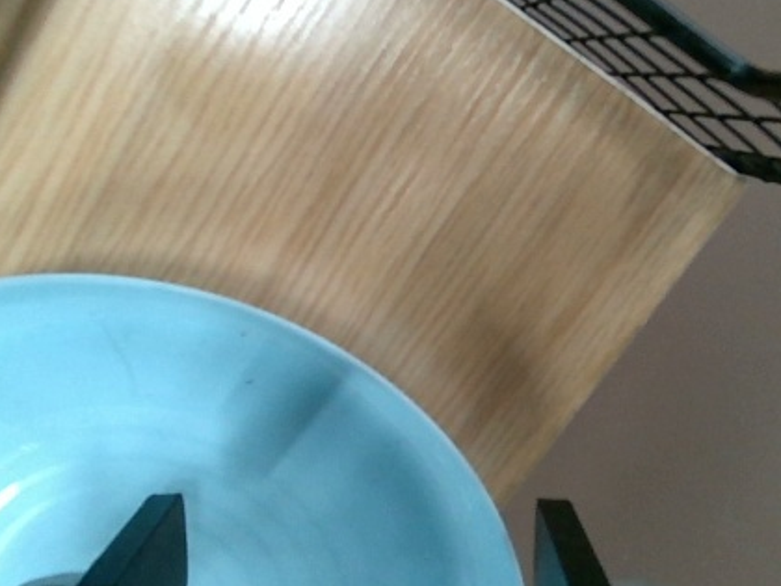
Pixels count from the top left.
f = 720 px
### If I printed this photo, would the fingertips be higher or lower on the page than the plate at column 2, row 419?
The fingertips are lower in the photo.

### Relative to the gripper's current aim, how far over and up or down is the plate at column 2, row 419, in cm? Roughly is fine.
8 centimetres to the left and 3 centimetres up to line up with the plate.

